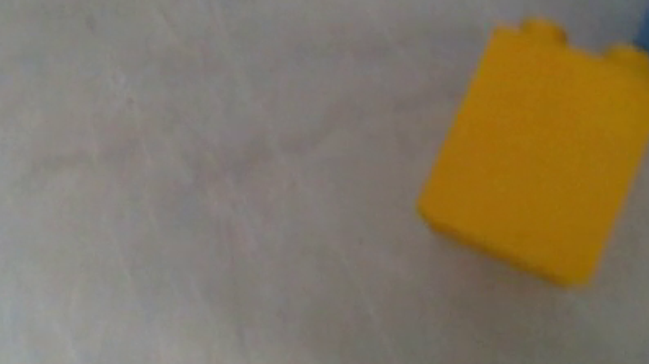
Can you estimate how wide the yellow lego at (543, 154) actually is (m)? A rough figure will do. About 0.03 metres.
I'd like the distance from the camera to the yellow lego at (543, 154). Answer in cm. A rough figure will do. About 11 centimetres.
